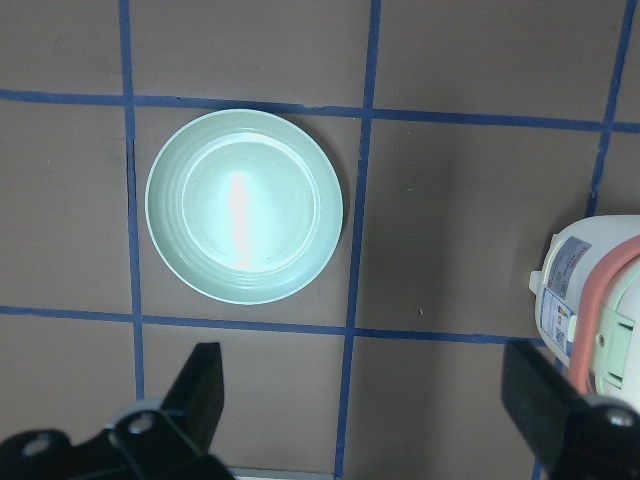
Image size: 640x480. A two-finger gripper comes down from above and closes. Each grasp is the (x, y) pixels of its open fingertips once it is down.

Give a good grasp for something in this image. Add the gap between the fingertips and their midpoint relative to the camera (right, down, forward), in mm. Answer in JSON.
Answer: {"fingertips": [[142, 179], [181, 189]], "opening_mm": 42, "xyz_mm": [-169, -60, 489]}

